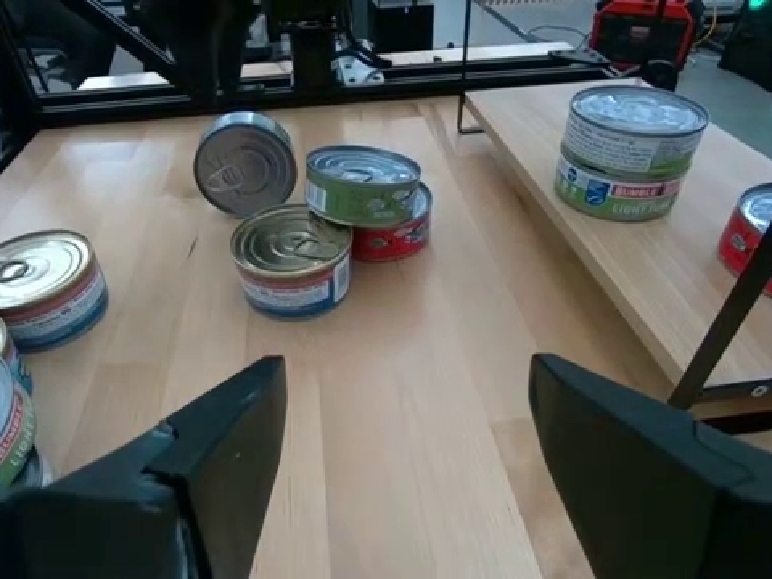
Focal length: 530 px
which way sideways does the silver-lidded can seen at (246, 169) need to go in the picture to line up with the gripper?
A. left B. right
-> B
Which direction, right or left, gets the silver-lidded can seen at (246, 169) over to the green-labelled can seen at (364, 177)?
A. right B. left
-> A
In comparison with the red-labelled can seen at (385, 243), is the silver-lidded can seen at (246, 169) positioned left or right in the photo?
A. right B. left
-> B
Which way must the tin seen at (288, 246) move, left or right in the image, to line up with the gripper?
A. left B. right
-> B
